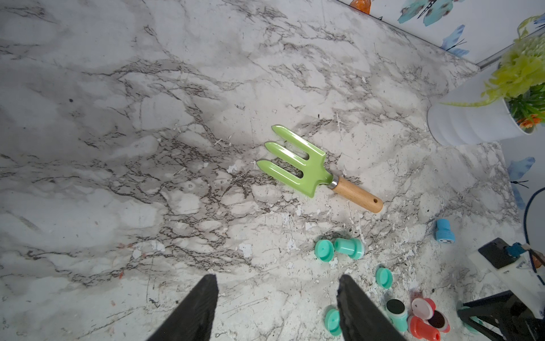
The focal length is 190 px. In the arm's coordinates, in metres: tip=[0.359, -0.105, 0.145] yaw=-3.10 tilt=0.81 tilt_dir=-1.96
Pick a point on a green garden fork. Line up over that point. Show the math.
Green garden fork: pixel (297, 162)
Going straight down, the gripper lands at: (227, 251)
Offset right in the image ≈ 0.087 m
Offset up in the image ≈ 0.102 m
Image right, in the arm's axes = (cos(yaw), sin(yaw)) = (cos(-3.10), sin(-3.10)) = (-0.999, -0.042)
Image up, in the arm's axes = (-sin(yaw), cos(yaw)) = (0.042, -0.999)
Move = offset right × image right + offset up × image up = 0.087 × (-0.999, -0.042) + 0.102 × (0.042, -0.999) = (-0.083, -0.106) m
New position = tip + move = (0.359, -0.105) + (-0.083, -0.106) = (0.276, -0.211) m
Distance to move = √((-0.083)² + (-0.106)²) = 0.135 m
Lined up before the move (within 0.02 m)? 0.135 ≥ 0.02, so no
